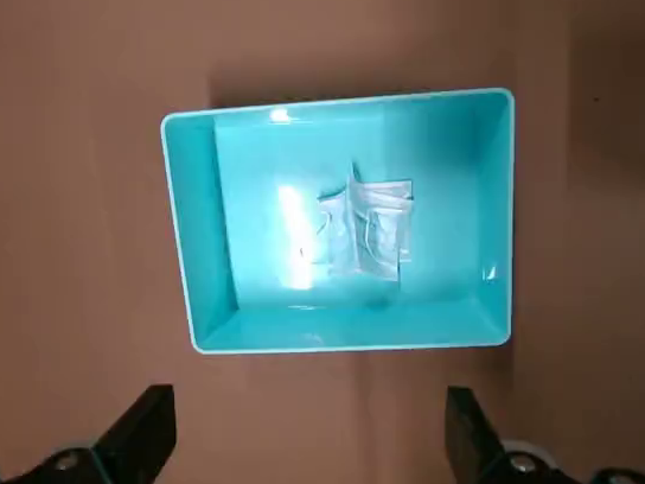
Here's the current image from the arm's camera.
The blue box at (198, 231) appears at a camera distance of 49.2 cm.
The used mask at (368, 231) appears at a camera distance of 53.3 cm.
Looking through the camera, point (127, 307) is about 58.7 cm away.
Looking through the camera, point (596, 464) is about 56.5 cm away.
